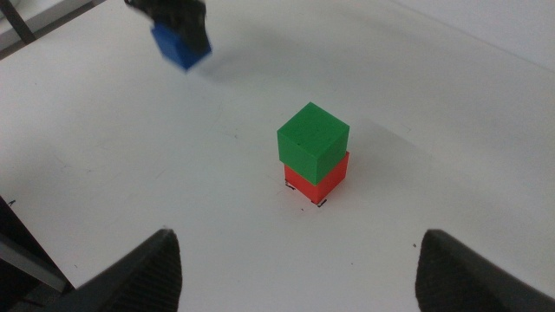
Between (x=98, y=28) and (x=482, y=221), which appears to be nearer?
(x=482, y=221)

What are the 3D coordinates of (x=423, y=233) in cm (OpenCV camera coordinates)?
(15.5, 8.3, 42.0)

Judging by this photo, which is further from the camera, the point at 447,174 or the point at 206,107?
the point at 206,107

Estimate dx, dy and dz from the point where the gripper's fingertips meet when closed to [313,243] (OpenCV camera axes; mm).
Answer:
(31, 63, 299)

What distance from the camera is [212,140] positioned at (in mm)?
499

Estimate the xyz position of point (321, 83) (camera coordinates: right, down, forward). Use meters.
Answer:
(0.060, -0.100, 0.544)

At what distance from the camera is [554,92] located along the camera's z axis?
51.9cm

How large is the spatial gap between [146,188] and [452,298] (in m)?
0.42

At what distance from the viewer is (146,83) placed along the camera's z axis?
562 mm

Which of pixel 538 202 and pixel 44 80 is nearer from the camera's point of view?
pixel 538 202

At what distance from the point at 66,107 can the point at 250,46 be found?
273mm

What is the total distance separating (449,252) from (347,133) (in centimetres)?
29.0

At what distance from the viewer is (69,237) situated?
17.28 inches

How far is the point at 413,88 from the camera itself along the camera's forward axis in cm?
53.3

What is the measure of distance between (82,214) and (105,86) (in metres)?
0.20

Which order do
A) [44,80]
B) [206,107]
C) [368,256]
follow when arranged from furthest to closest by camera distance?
[44,80] → [206,107] → [368,256]

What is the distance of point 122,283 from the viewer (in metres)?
0.08

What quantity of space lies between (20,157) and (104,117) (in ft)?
0.37

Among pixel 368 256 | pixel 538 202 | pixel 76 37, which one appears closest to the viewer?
pixel 368 256

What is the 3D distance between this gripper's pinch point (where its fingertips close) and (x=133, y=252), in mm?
48

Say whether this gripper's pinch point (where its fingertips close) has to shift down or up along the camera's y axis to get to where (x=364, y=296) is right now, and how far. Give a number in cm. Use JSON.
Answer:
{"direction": "down", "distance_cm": 10.7}

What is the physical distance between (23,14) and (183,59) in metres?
0.38

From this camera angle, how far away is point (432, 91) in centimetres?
52.8

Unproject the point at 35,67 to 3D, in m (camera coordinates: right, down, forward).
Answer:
(-0.367, -0.133, 0.595)

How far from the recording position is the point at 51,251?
1.414 feet

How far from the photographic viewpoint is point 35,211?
460 millimetres

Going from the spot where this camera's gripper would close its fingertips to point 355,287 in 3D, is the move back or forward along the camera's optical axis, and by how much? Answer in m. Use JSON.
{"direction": "forward", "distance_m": 0.272}
